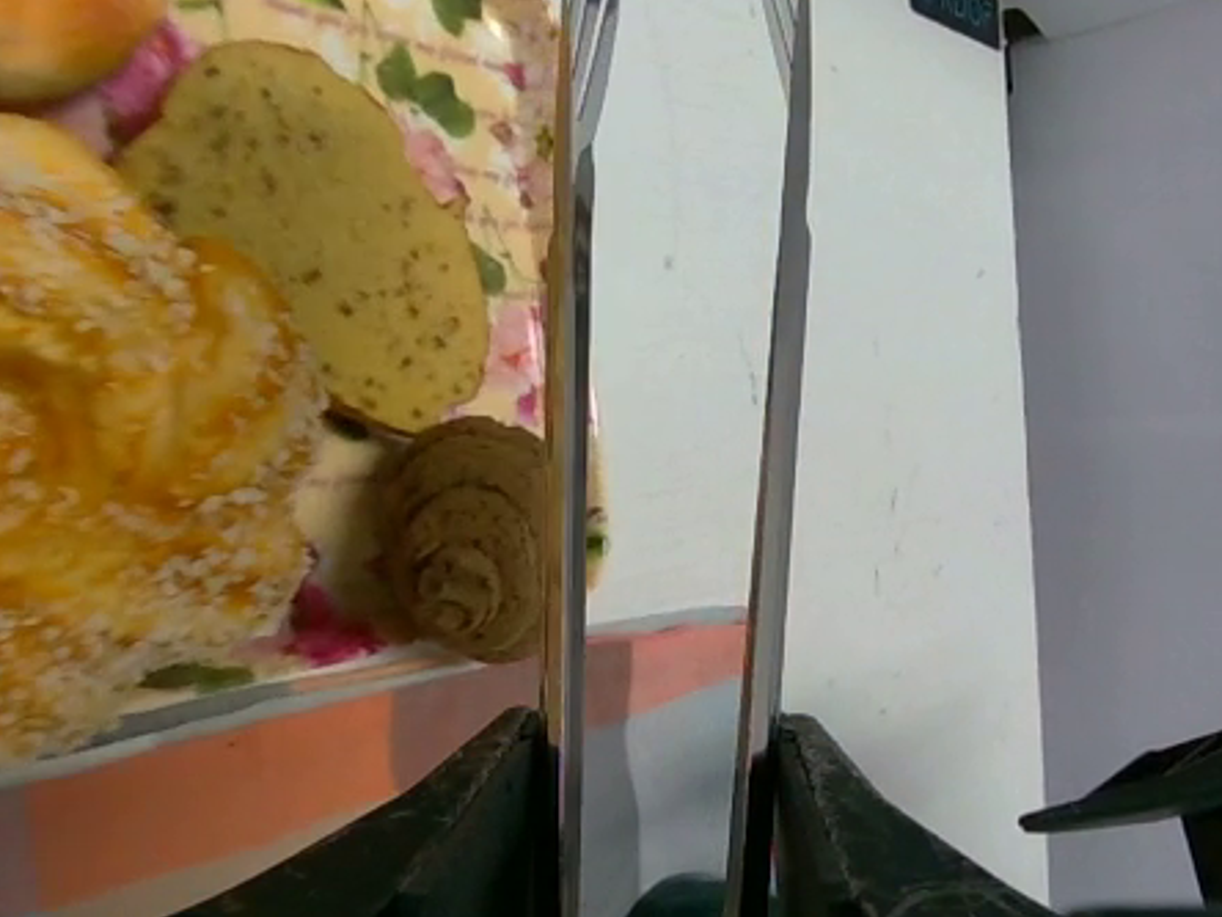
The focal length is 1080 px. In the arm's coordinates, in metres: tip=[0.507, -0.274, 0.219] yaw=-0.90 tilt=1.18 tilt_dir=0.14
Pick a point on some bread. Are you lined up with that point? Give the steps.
Bread: pixel (268, 155)
Going straight down, the gripper lands at: (100, 695)
Error right in the picture ~ 0.025 m
Error up in the picture ~ 0.137 m
Picture right, in the arm's axes = (cos(yaw), sin(yaw)) = (cos(-0.90), sin(-0.90)) = (0.622, -0.783)
Picture up, in the arm's axes = (-sin(yaw), cos(yaw)) = (0.783, 0.622)
Move = error right * picture right + error up * picture up = 0.025 * (0.622, -0.783) + 0.137 * (0.783, 0.622) = (0.123, 0.066) m
New position = tip + move = (0.507, -0.274) + (0.123, 0.066) = (0.630, -0.208) m
Length of the move = sqrt(0.123**2 + 0.066**2) = 0.140 m
Lined up (within 0.02 m)? 0.140 >= 0.02, so no
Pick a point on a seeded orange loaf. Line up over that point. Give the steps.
Seeded orange loaf: pixel (78, 395)
Going straight down, the gripper lands at: (100, 695)
Error right in the picture ~ -0.031 m
Error up in the picture ~ 0.061 m
Picture right, in the arm's axes = (cos(yaw), sin(yaw)) = (cos(-0.90), sin(-0.90)) = (0.622, -0.783)
Picture up, in the arm's axes = (-sin(yaw), cos(yaw)) = (0.783, 0.622)
Move = error right * picture right + error up * picture up = -0.031 * (0.622, -0.783) + 0.061 * (0.783, 0.622) = (0.028, 0.062) m
New position = tip + move = (0.507, -0.274) + (0.028, 0.062) = (0.535, -0.212) m
Length of the move = sqrt(0.028**2 + 0.062**2) = 0.068 m
Lined up already (within 0.02 m)? 0.068 >= 0.02, so no
